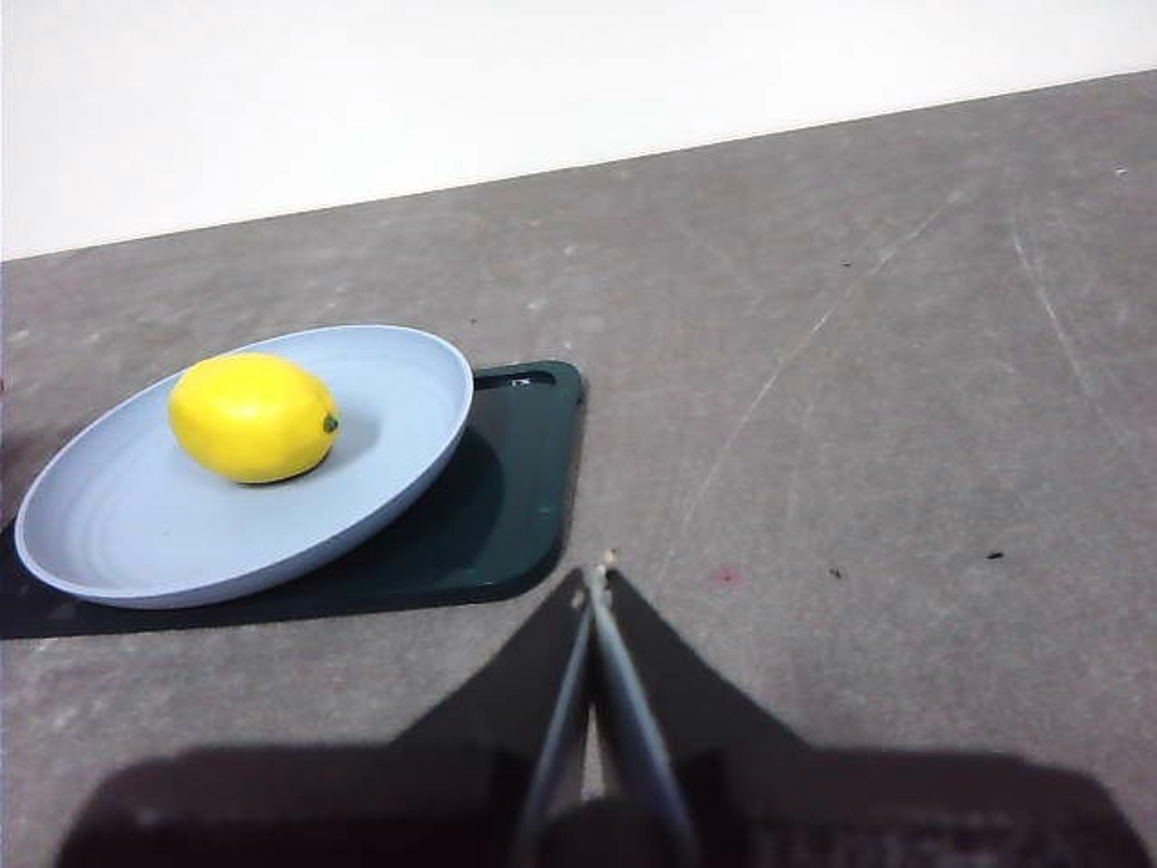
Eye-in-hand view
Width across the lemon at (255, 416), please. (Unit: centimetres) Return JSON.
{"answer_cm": 6.9}
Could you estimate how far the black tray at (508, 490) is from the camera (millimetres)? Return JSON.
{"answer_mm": 344}
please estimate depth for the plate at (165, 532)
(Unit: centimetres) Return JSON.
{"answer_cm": 35.4}
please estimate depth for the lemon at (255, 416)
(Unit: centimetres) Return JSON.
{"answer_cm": 33.9}
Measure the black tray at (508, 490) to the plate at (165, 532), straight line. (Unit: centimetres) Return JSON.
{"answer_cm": 15.0}
